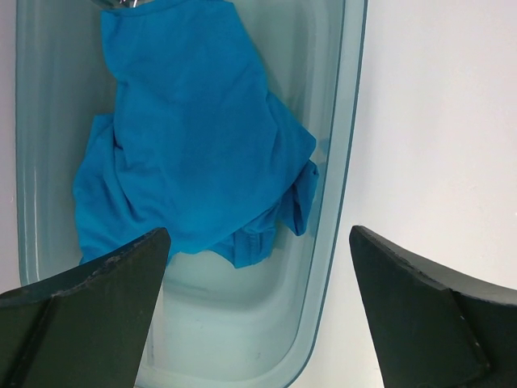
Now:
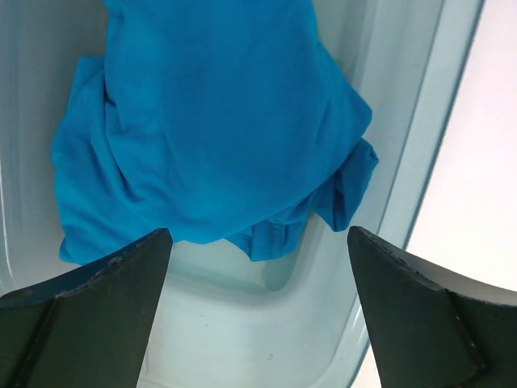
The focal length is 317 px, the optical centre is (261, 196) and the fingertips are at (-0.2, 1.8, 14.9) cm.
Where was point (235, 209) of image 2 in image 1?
[217, 221]
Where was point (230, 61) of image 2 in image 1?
[206, 110]
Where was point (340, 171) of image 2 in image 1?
[295, 186]
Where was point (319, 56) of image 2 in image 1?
[270, 102]
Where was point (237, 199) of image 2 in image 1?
[217, 213]
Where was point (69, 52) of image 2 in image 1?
[87, 112]
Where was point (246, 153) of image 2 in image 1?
[222, 176]
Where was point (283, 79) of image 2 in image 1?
[244, 120]
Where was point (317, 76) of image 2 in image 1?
[267, 118]
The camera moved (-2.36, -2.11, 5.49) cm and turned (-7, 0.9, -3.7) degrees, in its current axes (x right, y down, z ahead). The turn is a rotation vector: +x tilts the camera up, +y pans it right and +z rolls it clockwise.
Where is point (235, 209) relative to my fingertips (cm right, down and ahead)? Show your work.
In image 1: (217, 221)
Lens distortion: small
With the camera's turn undone = (217, 221) rotated by (7, -0.9, 3.7) degrees = (212, 179)
Parallax in y = 179 − 209 = -30 px
Pixels from centre = 179 − 196 = -17 px
Depth = (focal length × move down − pixels from centre × move ahead) ÷ parallax = (317 × (-2.11) − (-17) × 5.49) ÷ (-30) = (-668.87 − (-93.33)) ÷ (-30) = -575.54 ÷ (-30) = 19.2 cm
Right of the camera = (x − centre x) × depth ÷ focal length = (235 − 261) × 19.2 ÷ 317 = -1.6 cm
Down from the camera = (y − centre y) × depth ÷ focal length = (209 − 196) × 19.2 ÷ 317 = 0.8 cm
Offset = (right, down, depth) − fingertips = (-1.6, 0.8, 19.2) − (-0.2, 1.8, 14.9) = (-1.4, -1.0, 4.3) cm
Between the fingers? no
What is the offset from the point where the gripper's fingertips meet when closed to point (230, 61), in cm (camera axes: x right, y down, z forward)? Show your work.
In image 1: (206, 110)
Lens distortion: small
With the camera's turn undone = (206, 110) rotated by (7, -0.9, 3.7) degrees = (206, 63)
Parallax in x = 206 − 230 = -24 px
Pixels from centre = 206 − 261 = -55 px
Depth = (focal length × move right − pixels from centre × move ahead) ÷ parallax = (317 × (-2.36) − (-55) × 5.49) ÷ (-24) = (-748.12 − (-301.95)) ÷ (-24) = -446.17 ÷ (-24) = 18.6 cm
Right of the camera = (x − centre x) × depth ÷ focal length = (230 − 261) × 18.6 ÷ 317 = -1.8 cm
Down from the camera = (y − centre y) × depth ÷ focal length = (61 − 196) × 18.6 ÷ 317 = -7.9 cm
Offset = (right, down, depth) − fingertips = (-1.8, -7.9, 18.6) − (-0.2, 1.8, 14.9) = (-1.6, -9.7, 3.7) cm
Between the fingers? no
